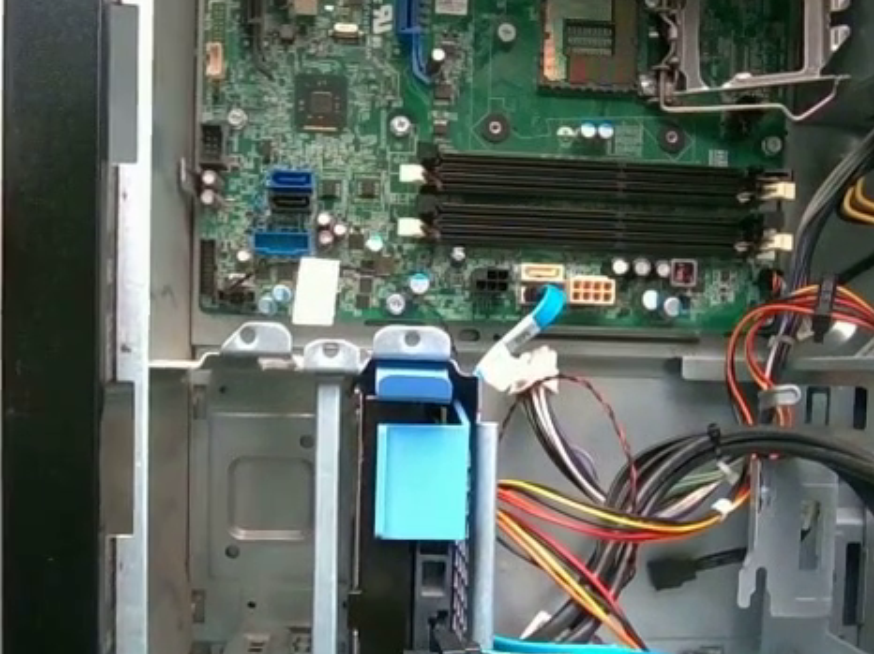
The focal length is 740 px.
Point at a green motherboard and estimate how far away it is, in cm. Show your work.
Location: (432, 117)
Opposite edges: (201, 120), (782, 137)
Size in pixels = sqrt((782 - 201)**2 + (137 - 120)**2) = 581 px
Actual size ~ 24.3 cm
Depth = focal length * actual size / size in pixels = 740 * 24.3 / 581 = 31.0 cm
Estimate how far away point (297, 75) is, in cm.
29.8
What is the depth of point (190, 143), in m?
0.293
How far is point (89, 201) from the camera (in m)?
0.144
